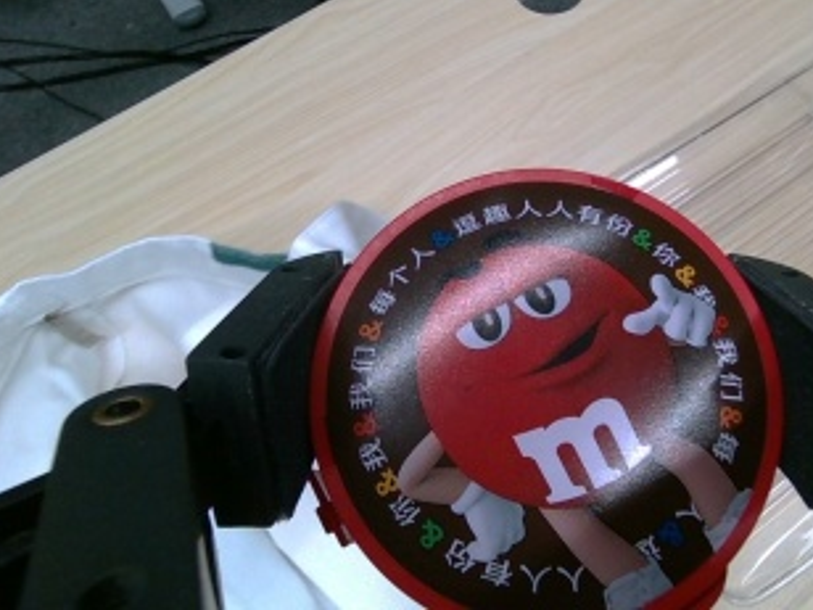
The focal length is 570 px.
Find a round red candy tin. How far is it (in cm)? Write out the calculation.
Location: (545, 400)
Opposite edges: (312, 388), (780, 388)
Apparent span = 780 - 312 = 468 px
Physical span: about 6.7 cm
Distance = focal length * physical span / apparent span = 570 * 6.7 / 468 = 8.2 cm
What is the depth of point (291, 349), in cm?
7.7
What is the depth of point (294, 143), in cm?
35.2
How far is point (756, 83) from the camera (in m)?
0.365
